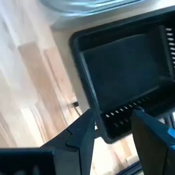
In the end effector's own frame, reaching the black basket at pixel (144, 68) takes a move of 5.6 centimeters to the right, 0.3 centimeters up and 12.8 centimeters forward.
